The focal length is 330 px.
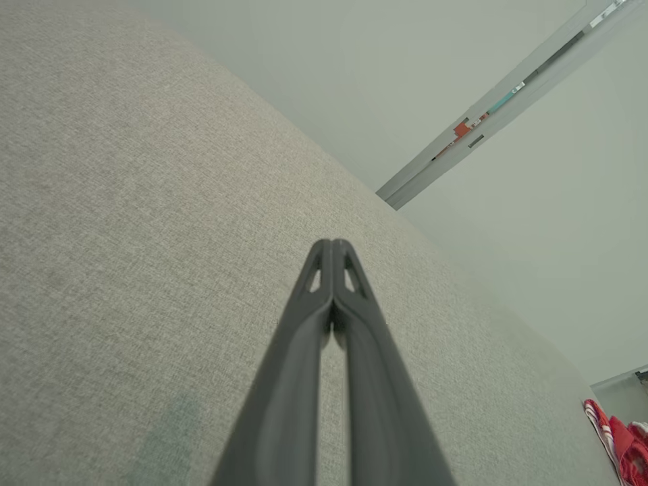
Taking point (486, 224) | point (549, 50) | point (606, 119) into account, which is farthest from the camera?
point (486, 224)

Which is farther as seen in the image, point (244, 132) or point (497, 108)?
point (497, 108)

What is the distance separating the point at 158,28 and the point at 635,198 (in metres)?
0.950

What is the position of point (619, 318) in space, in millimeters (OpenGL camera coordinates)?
(828, -212, -904)

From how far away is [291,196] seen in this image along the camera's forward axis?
0.300 metres

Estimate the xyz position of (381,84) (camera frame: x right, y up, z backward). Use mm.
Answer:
(116, 317, -642)

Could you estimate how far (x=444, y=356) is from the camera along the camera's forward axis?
30.8 centimetres

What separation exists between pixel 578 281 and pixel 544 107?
1.606 ft

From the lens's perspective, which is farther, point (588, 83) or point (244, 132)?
point (588, 83)

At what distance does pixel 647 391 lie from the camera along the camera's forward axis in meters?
3.351

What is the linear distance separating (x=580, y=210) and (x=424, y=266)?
0.579 m

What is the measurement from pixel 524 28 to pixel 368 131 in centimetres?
32.6

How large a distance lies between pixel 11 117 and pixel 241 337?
18.0 centimetres

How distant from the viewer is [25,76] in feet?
0.644

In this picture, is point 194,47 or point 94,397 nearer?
point 94,397

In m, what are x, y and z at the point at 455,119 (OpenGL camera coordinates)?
(0.270, 0.253, -0.661)

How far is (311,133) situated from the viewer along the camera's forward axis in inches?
28.40

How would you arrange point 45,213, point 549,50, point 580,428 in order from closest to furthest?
point 45,213 → point 580,428 → point 549,50

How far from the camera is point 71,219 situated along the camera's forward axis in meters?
0.165

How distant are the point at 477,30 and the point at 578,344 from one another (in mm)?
943

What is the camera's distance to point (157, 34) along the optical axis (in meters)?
0.339

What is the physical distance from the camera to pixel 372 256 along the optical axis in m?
0.326

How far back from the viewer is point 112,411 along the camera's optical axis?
0.136m
